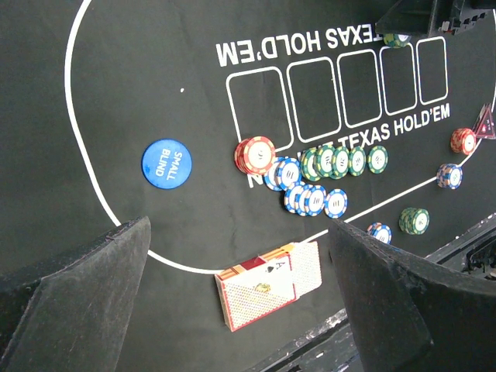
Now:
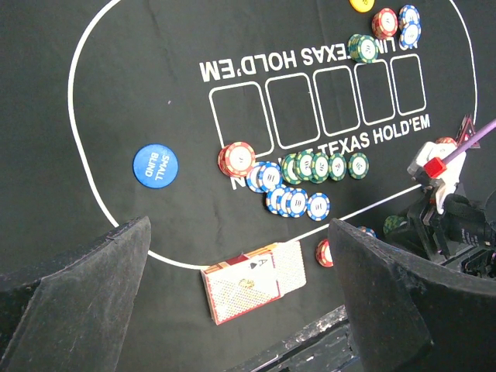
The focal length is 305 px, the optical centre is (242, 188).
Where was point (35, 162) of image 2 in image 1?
[29, 162]
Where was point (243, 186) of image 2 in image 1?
[261, 184]
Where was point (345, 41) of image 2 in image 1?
[372, 21]
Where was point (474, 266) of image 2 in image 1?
[478, 258]
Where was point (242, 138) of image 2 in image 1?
[261, 131]
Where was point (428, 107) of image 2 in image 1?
[449, 95]
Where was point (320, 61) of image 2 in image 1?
[345, 44]
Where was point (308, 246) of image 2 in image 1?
[324, 245]
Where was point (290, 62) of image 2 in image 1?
[313, 44]
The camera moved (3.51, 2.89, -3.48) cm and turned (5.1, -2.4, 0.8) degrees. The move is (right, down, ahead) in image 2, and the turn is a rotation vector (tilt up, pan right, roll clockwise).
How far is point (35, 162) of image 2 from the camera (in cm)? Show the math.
Same point in image 1: (29, 162)
Lens distortion: small
With the camera's turn undone = (29, 162) rotated by (-5.1, 2.4, -0.8) degrees = (48, 192)
Shift in y = 192 - 162 = 30 px
Pixels from centre = 192 - 188 = 4 px
Depth = (focal length * move down - pixels from centre * move ahead) / shift = (305 * 2.89 - 4 * (-3.48)) / 30 = (881.45 - (-13.92)) / 30 = 895.37 / 30 = 29.8 cm
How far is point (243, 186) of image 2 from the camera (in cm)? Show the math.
Same point in image 1: (261, 184)
Lens distortion: small
With the camera's turn undone = (261, 184) rotated by (-5.1, 2.4, -0.8) degrees = (274, 211)
Shift in x = 274 - 243 = 31 px
Pixels from centre = 274 - 242 = 32 px
Depth = (focal length * move right - pixels from centre * move ahead) / shift = (305 * 3.51 - 32 * (-3.48)) / 31 = (1070.55 - (-111.36)) / 31 = 1181.91 / 31 = 38.1 cm
